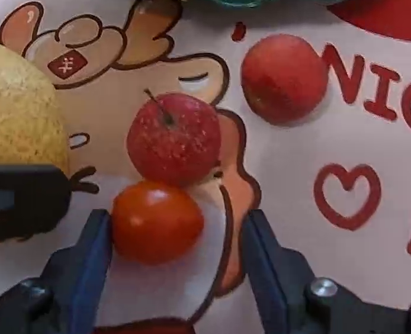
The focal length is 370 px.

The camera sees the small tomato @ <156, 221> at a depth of 4.4 inches.
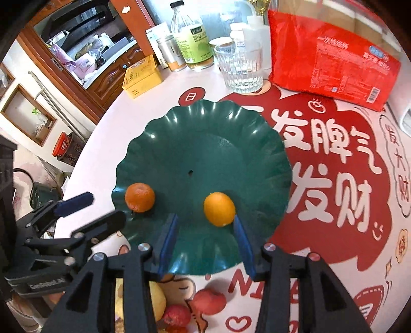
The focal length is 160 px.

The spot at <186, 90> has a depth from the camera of 11.9 inches.
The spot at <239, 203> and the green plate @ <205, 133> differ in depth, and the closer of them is the spot at <239, 203>.
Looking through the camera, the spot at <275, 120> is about 8.4 inches away.
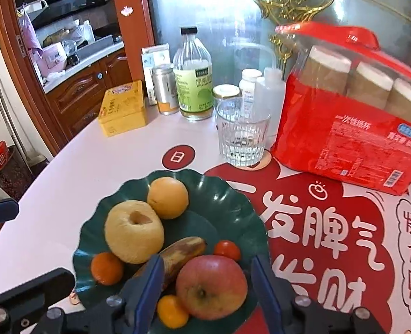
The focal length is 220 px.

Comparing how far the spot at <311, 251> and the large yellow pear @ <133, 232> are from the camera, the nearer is the large yellow pear @ <133, 232>.
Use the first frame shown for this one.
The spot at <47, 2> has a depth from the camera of 6.9 inches.
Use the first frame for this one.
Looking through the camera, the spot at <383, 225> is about 5.3 inches away.
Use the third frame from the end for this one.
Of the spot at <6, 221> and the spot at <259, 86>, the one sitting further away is the spot at <259, 86>.
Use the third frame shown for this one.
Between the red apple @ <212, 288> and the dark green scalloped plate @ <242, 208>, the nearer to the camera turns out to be the red apple.
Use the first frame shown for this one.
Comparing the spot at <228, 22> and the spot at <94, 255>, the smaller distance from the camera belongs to the spot at <94, 255>.
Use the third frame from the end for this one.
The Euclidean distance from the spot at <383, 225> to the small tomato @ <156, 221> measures 3.6 inches.
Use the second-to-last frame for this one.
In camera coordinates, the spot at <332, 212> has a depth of 5.6 inches.
